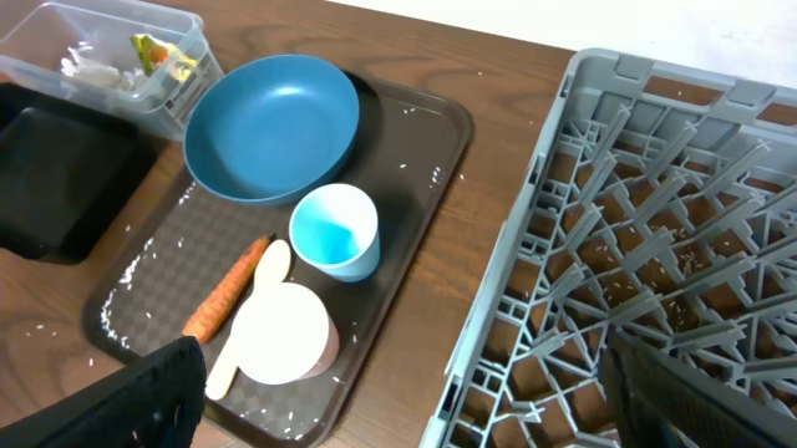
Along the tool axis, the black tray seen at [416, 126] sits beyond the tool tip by 0.411 m.
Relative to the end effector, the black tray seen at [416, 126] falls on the right.
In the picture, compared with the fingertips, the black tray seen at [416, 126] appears higher.
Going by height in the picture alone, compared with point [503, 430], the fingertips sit higher.
